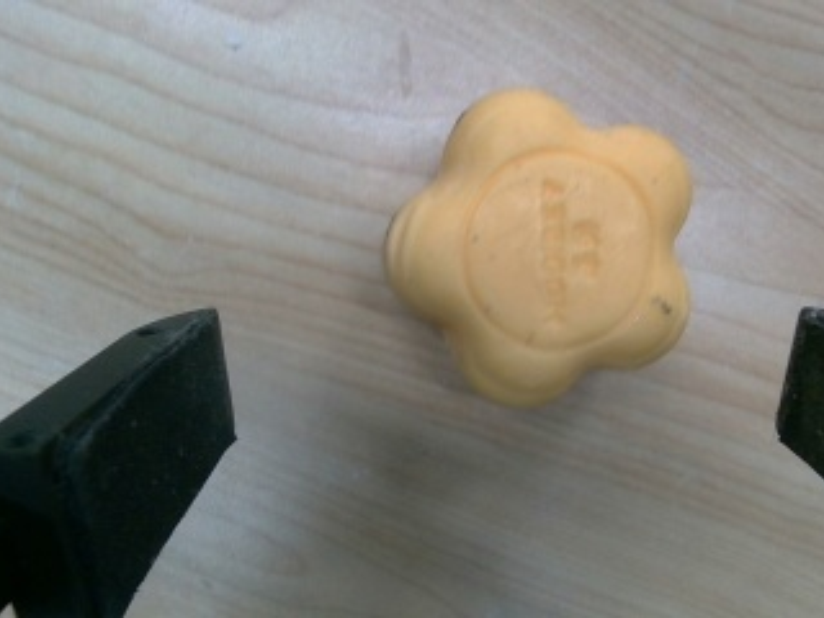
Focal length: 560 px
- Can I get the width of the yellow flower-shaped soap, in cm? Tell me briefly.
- About 5.9 centimetres.
